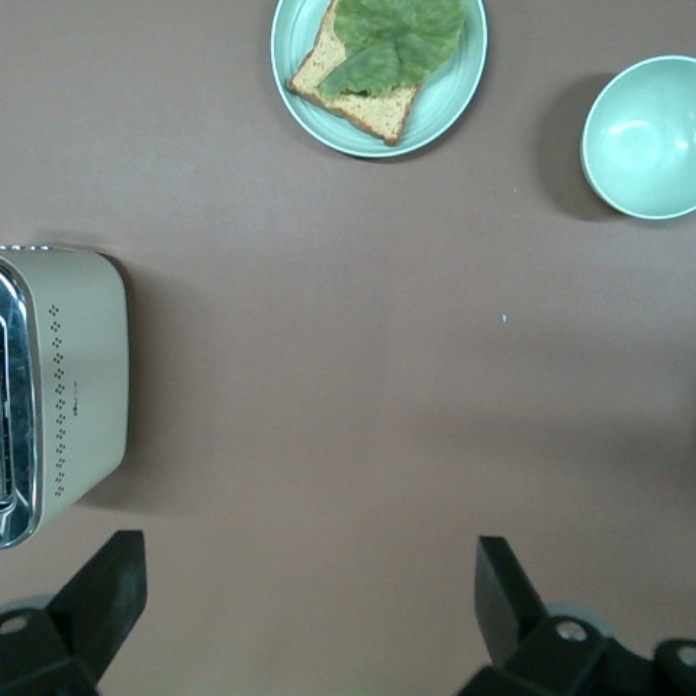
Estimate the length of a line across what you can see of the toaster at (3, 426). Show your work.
Physical size ≈ 25.5 cm
Edge pixels: (3, 245), (3, 547)
Size in the image = 547 − 245 = 302 px
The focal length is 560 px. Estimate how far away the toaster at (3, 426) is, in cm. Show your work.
Depth = focal length × physical size ÷ size in the image = 560 × 25.5 ÷ 302 = 47.3 cm
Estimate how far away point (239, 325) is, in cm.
59.3
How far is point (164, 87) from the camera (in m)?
0.56
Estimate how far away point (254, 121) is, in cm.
55.5
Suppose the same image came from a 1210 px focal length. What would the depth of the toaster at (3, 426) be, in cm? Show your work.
Depth = focal length × physical size ÷ size in the image = 1210 × 25.5 ÷ 302 = 102.2 cm
